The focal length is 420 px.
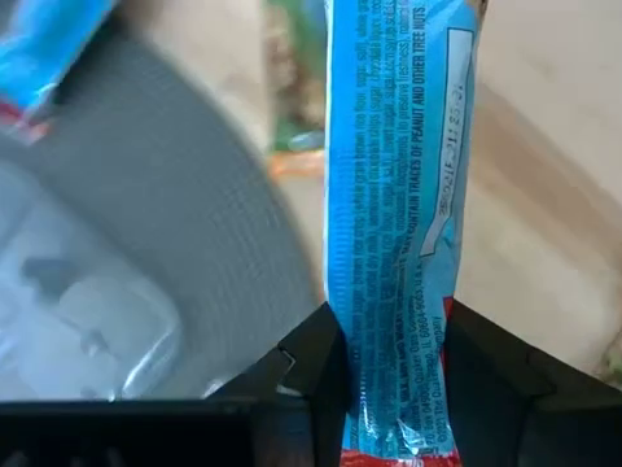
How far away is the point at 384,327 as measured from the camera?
0.08 meters

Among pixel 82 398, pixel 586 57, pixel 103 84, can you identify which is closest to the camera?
pixel 586 57

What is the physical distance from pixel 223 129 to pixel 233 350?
11.1cm

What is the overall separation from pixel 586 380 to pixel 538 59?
148mm

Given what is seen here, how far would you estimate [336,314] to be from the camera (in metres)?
0.08

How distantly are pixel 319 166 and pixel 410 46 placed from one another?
0.339 feet

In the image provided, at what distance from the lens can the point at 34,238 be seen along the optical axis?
0.760ft

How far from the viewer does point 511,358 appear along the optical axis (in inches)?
2.63

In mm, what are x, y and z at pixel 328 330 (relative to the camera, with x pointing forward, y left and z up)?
(82, -4, -19)

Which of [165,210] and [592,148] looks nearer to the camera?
[592,148]

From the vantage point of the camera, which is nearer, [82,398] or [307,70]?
[307,70]

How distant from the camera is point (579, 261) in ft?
0.57

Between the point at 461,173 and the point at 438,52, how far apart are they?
0.02m

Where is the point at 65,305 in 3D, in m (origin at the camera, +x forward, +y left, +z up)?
(0.237, 0.130, -0.039)

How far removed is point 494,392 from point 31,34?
0.704 feet

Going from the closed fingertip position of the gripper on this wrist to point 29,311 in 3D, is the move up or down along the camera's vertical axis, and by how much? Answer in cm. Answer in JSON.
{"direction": "down", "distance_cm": 2.3}

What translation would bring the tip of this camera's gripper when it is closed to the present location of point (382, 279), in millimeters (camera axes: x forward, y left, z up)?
(-27, 7, 11)

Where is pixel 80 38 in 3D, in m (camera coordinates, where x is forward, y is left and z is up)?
(0.184, 0.095, 0.081)

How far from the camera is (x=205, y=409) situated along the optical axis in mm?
36

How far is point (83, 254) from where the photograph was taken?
22.8 cm

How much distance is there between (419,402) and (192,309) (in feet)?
0.53

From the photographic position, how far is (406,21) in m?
0.07

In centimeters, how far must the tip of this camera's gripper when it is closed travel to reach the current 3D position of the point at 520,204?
10.2

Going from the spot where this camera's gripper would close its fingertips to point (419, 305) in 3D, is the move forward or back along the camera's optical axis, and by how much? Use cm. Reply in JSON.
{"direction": "back", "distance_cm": 2.5}

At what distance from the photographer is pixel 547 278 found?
7.03 inches

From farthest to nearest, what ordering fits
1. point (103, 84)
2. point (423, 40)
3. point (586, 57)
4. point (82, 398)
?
point (82, 398) > point (103, 84) > point (586, 57) > point (423, 40)

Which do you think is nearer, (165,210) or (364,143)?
(364,143)
